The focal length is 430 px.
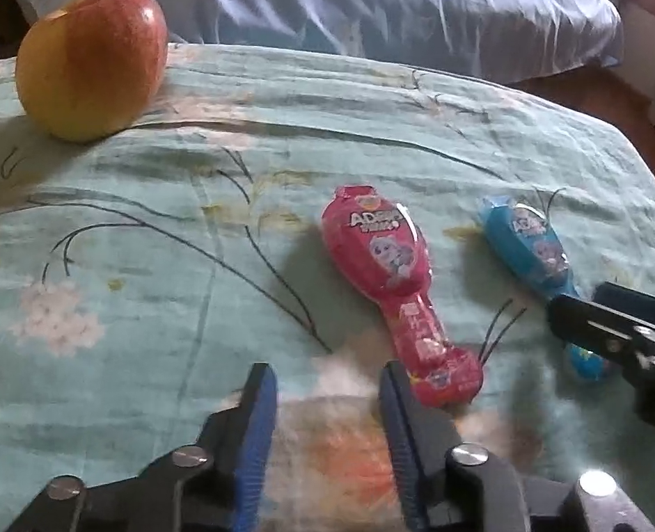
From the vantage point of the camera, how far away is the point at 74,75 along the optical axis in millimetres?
168

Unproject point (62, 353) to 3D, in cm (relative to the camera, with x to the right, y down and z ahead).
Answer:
(-9.7, 3.2, 13.4)

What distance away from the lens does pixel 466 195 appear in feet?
0.728

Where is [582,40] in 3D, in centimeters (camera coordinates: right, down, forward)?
(73.3, -65.1, 95.2)

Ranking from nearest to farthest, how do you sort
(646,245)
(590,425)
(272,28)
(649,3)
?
1. (590,425)
2. (646,245)
3. (272,28)
4. (649,3)

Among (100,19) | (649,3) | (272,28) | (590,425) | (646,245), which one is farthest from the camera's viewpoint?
(649,3)

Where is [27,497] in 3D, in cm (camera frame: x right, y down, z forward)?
(-9.7, 7.5, 9.9)

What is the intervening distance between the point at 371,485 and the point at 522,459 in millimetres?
58

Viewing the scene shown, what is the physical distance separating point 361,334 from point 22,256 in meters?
0.152

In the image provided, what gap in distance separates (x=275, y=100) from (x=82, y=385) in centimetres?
19.7

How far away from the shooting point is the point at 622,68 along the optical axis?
6.055 ft

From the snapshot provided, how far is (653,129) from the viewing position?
1.676m

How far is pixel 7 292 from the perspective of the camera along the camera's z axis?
0.144m

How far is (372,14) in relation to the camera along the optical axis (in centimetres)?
42.9

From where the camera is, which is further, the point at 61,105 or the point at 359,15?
the point at 359,15

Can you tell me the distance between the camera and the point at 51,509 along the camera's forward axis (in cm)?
5.6

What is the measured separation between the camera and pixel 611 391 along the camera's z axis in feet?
0.509

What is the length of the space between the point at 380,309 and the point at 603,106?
2.131m

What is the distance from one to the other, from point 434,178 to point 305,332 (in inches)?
4.70

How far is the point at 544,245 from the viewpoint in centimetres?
18.7

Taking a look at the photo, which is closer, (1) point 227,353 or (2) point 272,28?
(1) point 227,353

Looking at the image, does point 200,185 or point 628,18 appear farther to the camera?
point 628,18

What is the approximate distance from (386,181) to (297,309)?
91mm
